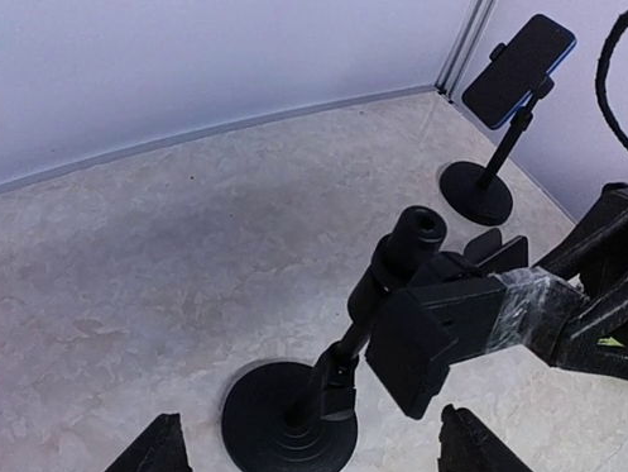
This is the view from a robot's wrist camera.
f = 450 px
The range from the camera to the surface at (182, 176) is 19.8 in.
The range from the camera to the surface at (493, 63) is 18.2 in.
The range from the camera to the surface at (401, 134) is 25.8 in.
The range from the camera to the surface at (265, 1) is 19.0 in.
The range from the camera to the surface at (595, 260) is 6.2 in.
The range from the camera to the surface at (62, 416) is 12.1 in.
